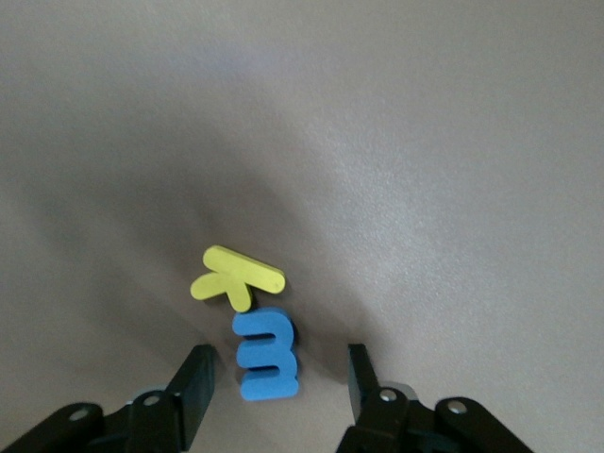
How far is the spot at <33, 269> from where the picture was taken in cm? No need to be exact. Just the number. Answer: 15
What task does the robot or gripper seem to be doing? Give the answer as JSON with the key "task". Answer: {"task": "reaching for or arranging toy letters on a flat surface"}
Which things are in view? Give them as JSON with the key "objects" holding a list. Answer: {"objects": ["yellow letter-shaped piece", "blue letter-shaped piece", "two black gripper fingers", "plain greyish surface"]}
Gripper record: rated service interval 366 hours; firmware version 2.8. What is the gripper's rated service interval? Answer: The gripper's rated service interval is 366 hours.
Find the distance between the blue letter @ <268, 355> and the camera. Measure in cm. No need to be exact. Just the number. Answer: 14
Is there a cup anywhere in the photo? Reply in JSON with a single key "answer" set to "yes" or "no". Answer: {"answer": "no"}
